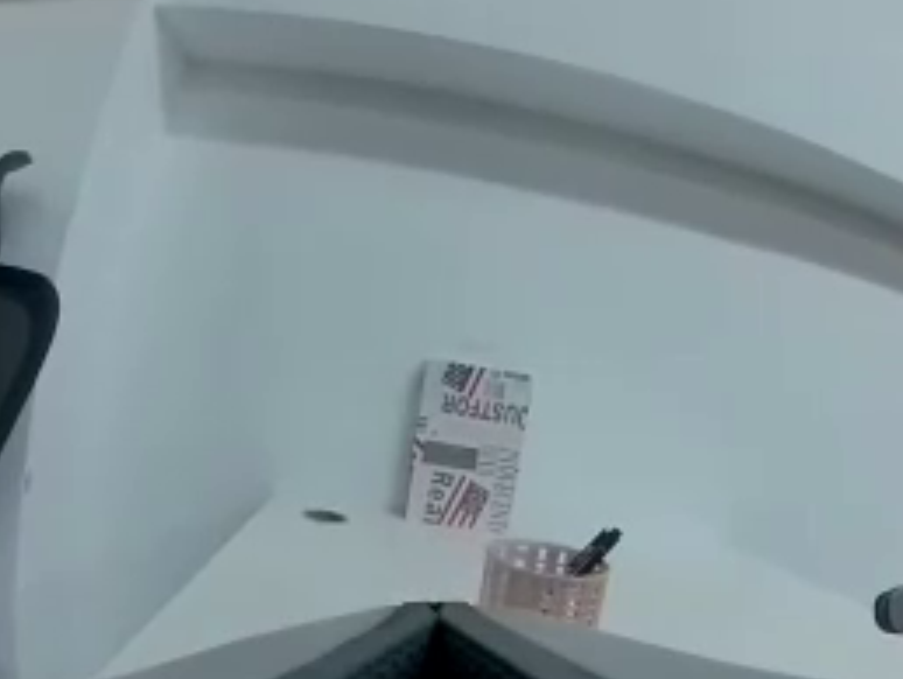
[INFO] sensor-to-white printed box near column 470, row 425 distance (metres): 0.82
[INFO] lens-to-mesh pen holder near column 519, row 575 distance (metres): 0.33
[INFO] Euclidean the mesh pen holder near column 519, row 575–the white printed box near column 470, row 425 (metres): 0.49
